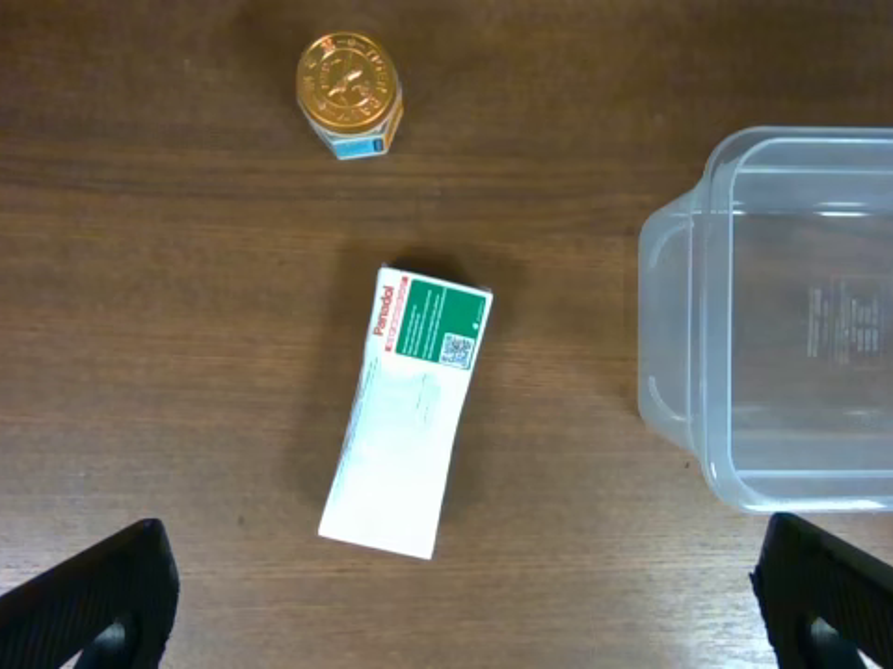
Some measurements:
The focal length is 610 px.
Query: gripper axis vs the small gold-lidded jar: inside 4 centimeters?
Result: No.
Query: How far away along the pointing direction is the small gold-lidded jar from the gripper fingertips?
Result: Roughly 18.6 centimeters.
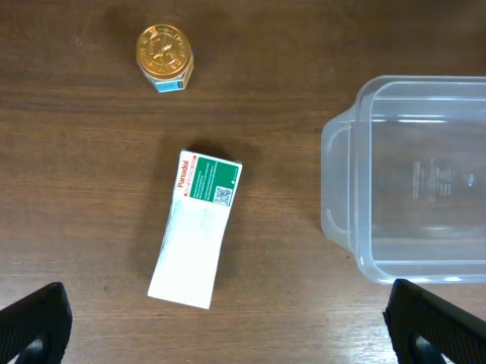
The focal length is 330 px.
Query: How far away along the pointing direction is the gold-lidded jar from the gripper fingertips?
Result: Roughly 18.6 centimeters.
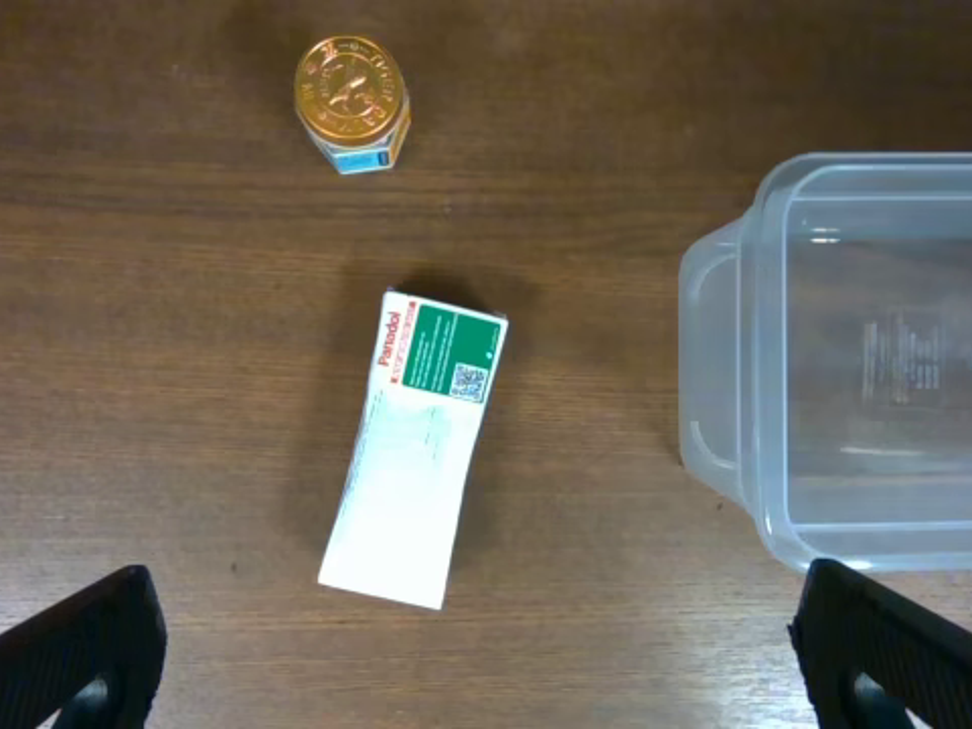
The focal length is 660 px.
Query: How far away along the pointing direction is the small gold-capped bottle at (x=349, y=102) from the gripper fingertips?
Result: Roughly 18.6 centimeters.
